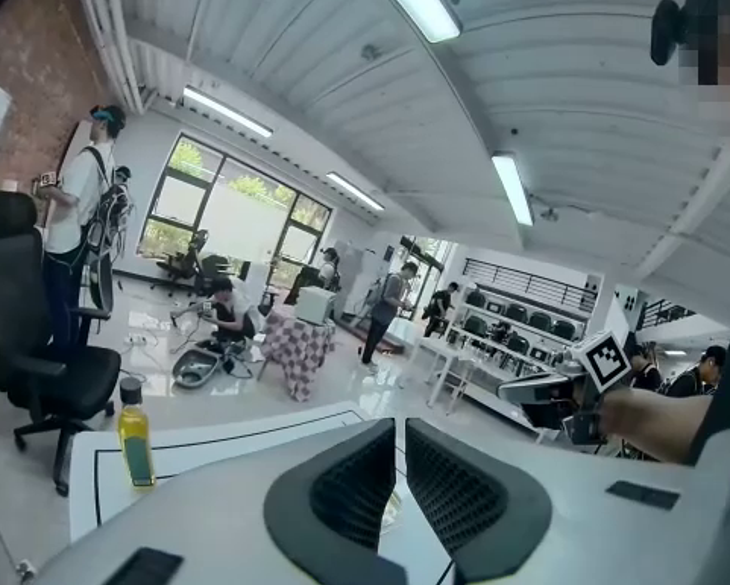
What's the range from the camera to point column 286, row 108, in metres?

2.35 m.

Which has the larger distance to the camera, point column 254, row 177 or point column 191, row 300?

Point column 254, row 177.

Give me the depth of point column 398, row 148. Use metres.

2.67 m.

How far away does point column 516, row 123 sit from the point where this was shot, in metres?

1.47 m.

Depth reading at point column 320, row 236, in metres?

5.45 m.

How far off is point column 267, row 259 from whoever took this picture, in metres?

4.89 m.

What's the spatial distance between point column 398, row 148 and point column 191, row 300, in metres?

3.81 m.

